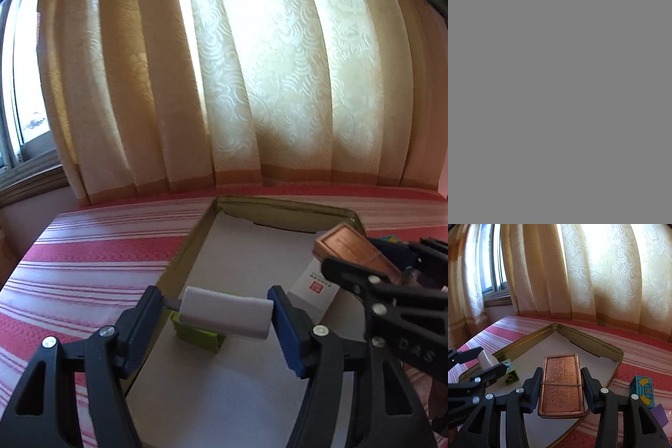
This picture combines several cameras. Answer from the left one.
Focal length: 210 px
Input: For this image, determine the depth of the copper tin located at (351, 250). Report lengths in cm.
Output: 13.6 centimeters
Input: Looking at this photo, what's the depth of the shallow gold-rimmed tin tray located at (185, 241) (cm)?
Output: 20.7 centimeters
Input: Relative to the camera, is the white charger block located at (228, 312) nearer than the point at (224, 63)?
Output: yes
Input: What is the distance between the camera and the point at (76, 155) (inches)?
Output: 13.6 inches
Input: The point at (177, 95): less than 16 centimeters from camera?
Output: no
